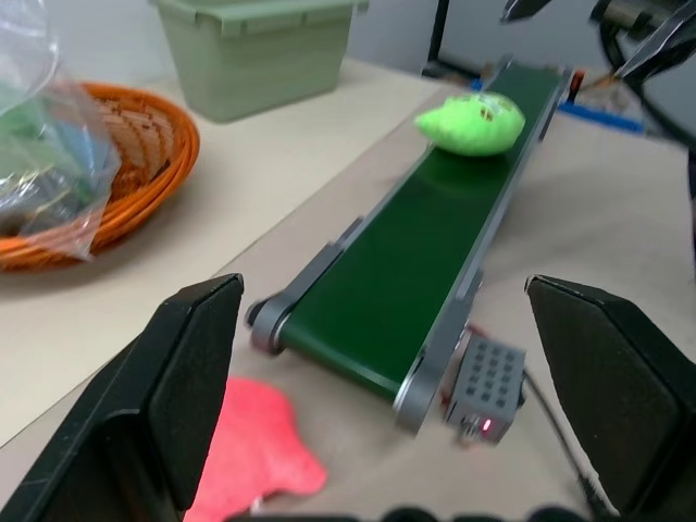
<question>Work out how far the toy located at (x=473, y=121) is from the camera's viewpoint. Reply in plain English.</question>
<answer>The camera is 388 millimetres from the toy located at (x=473, y=121).</answer>
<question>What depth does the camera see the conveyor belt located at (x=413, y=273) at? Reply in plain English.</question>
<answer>290 millimetres, roughly.</answer>
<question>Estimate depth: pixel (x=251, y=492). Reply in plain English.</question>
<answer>Estimated at 210 millimetres.</answer>
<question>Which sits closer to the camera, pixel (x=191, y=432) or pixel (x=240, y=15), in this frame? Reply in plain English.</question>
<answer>I'd say pixel (x=191, y=432).</answer>
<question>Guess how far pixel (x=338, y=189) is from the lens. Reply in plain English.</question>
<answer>The depth is 477 millimetres.</answer>
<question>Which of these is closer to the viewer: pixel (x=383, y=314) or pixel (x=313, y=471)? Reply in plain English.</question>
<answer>Pretty sure it's pixel (x=313, y=471).</answer>
